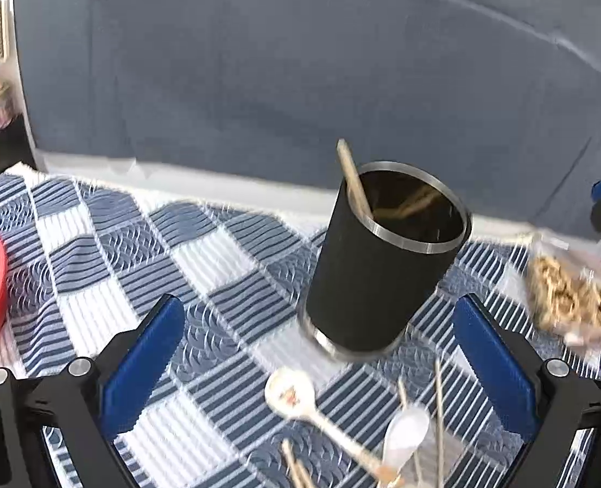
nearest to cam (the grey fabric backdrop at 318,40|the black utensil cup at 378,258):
the black utensil cup
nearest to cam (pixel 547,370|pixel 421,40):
pixel 547,370
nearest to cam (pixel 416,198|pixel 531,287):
pixel 416,198
